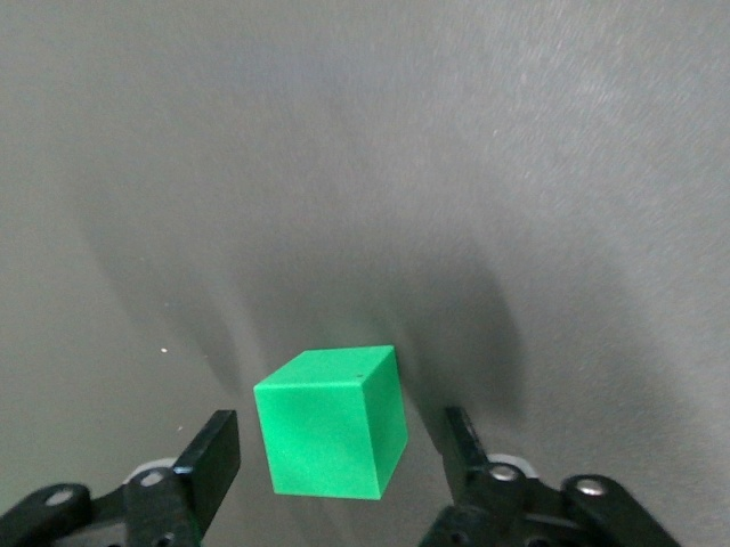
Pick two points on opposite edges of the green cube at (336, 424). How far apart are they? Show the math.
True size ≈ 4.7 cm
Opposite edges: (262, 429), (404, 421)
Size in the image = √((404 − 262)² + (429 − 421)²) = 142 px
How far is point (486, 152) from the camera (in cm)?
13.4
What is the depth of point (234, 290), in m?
0.17
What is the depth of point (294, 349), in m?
0.17
